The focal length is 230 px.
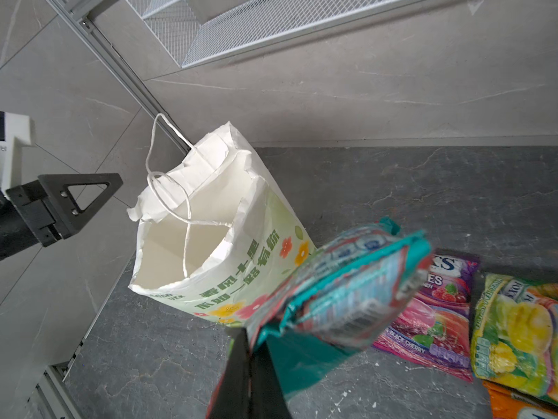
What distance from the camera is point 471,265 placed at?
35.7 cm

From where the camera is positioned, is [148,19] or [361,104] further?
[361,104]

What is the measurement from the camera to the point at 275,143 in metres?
0.638

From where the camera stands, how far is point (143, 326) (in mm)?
511

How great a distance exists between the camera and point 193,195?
333 mm

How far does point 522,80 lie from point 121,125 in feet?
2.811

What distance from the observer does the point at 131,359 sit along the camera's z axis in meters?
0.481

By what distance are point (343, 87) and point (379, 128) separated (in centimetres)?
11.8

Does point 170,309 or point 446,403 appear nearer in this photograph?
point 446,403

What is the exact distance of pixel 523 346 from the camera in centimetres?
29.1

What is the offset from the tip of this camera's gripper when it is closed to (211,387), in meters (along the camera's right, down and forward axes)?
(-0.108, 0.245, 0.311)

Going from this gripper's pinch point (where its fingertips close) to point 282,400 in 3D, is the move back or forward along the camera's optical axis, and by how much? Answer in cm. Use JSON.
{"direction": "back", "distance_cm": 3.3}

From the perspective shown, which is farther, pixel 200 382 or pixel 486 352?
pixel 200 382

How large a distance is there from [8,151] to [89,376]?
528 mm

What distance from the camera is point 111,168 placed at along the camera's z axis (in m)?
0.636

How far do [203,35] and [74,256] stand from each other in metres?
0.615

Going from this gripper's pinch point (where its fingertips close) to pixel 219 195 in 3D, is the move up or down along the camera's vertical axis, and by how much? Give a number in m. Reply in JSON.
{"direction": "up", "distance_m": 0.070}

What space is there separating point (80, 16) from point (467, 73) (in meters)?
0.778

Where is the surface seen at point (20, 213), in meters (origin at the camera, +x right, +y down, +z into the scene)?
(-0.267, 0.004, 0.211)

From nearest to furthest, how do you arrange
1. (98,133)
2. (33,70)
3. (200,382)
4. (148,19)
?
(148,19), (200,382), (33,70), (98,133)

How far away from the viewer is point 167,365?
0.448 meters

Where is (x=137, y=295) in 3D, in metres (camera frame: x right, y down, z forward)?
(-0.363, 0.205, 0.561)

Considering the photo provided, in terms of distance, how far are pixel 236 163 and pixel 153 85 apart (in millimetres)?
529

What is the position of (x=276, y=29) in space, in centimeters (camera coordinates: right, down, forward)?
(-0.5, -22.3, 31.2)

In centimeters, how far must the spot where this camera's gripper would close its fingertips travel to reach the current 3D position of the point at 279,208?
18.2

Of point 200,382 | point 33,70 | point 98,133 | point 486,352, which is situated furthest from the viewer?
point 98,133

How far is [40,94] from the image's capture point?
0.479 meters
